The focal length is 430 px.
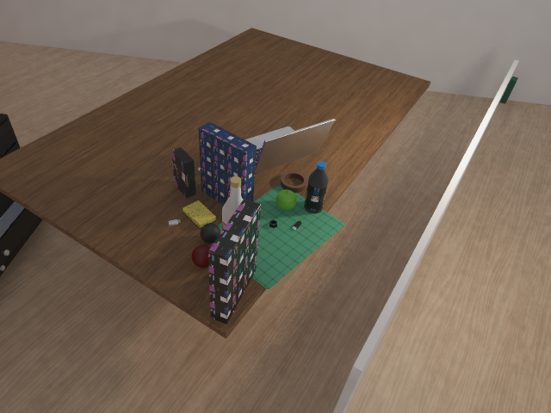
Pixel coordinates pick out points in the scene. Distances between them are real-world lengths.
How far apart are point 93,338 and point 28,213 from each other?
0.715 metres

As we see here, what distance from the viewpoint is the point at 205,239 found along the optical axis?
4.514ft

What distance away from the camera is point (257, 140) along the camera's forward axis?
1846mm

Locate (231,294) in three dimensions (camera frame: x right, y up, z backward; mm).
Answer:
(-118, -234, -1140)

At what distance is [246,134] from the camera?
6.215 feet

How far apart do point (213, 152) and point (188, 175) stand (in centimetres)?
14.2

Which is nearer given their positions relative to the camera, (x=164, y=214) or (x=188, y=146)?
(x=164, y=214)

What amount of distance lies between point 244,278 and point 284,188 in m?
0.504

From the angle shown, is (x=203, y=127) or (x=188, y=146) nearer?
(x=203, y=127)

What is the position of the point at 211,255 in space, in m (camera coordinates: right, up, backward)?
(-0.153, -0.118, -1.020)

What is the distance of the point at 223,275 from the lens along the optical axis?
3.456ft

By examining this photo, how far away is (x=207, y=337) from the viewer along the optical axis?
1.887 meters

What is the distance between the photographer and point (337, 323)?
199.9 centimetres

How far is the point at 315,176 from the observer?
4.794 ft

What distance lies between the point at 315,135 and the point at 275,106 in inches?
18.89

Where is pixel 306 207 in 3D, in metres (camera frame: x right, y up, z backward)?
(0.112, -0.004, -1.555)

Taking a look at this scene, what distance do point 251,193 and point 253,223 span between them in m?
0.361

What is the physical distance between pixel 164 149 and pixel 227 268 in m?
0.904

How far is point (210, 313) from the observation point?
4.000ft

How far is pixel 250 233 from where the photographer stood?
1.132 m
